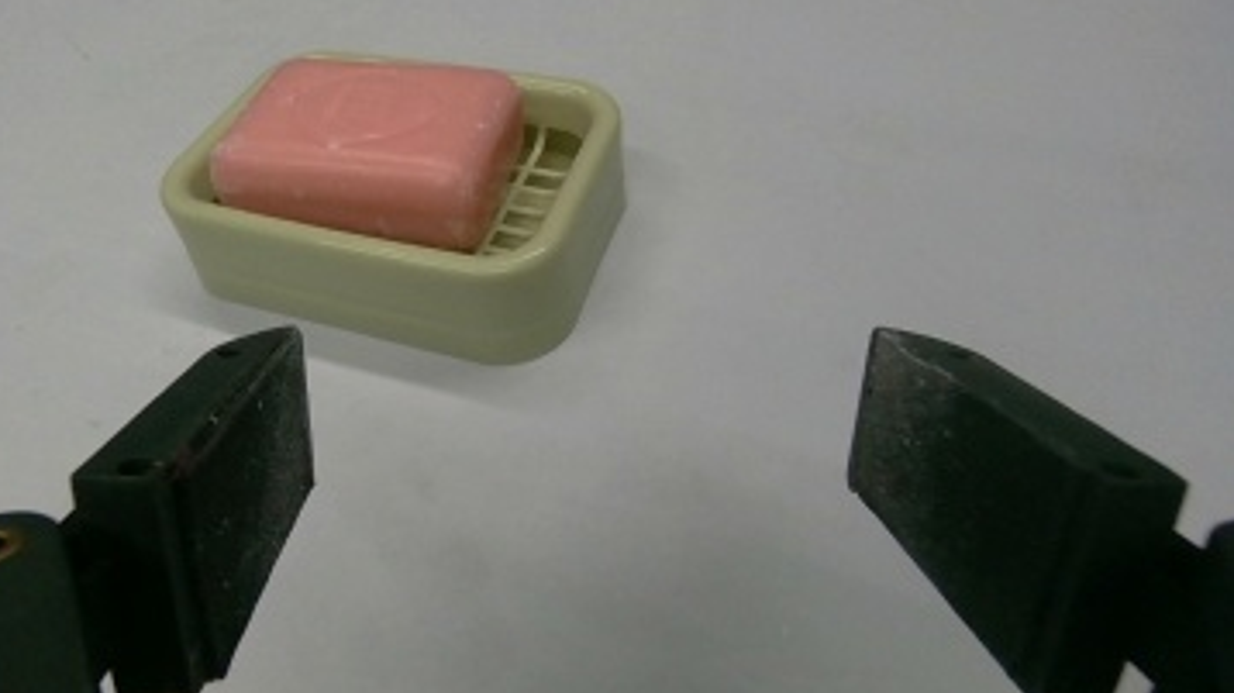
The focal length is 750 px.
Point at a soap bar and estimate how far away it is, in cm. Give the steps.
Pixel: (370, 146)
Edge pixels: (239, 117), (510, 167)
Span in pixels = √((510 − 239)² + (167 − 117)²) = 276 px
Actual span ≈ 7.6 cm
Depth = focal length × actual span ÷ span in pixels = 750 × 7.6 ÷ 276 = 20.7 cm
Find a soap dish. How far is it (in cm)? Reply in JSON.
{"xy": [480, 305], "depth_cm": 18.5}
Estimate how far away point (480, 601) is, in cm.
16.1
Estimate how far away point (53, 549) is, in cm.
6.3
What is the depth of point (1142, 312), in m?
0.19
